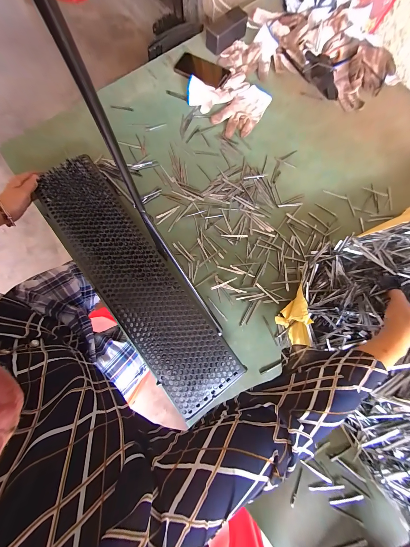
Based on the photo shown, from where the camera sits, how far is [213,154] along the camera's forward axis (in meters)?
0.570

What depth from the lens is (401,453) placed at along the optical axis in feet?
1.259

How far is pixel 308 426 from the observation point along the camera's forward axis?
240mm

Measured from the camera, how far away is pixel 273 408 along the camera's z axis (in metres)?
0.243

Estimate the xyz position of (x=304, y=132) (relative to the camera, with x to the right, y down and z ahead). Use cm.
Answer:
(28.1, -39.9, 58.3)

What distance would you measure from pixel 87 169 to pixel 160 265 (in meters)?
0.289

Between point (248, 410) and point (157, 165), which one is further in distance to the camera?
point (157, 165)

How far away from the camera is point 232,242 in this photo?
1.682ft

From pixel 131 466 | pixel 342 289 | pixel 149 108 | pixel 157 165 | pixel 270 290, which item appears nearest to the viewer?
pixel 131 466

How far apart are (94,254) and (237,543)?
93.1cm

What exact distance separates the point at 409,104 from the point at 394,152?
0.602 ft

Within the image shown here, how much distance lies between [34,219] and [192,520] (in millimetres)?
1556

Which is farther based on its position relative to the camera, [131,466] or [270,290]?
[270,290]

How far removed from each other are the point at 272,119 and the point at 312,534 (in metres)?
0.961

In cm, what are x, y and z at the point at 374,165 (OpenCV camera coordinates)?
(46.7, -29.8, 56.4)

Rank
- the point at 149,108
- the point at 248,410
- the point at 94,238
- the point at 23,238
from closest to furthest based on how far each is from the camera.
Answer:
the point at 248,410
the point at 94,238
the point at 149,108
the point at 23,238

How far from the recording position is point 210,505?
16.8 cm

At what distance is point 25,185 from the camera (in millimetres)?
445

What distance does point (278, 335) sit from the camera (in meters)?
0.468

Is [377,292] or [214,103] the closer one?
[377,292]

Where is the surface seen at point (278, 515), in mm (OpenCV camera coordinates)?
(142, 468, 397)

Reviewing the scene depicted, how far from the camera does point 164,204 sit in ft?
1.762
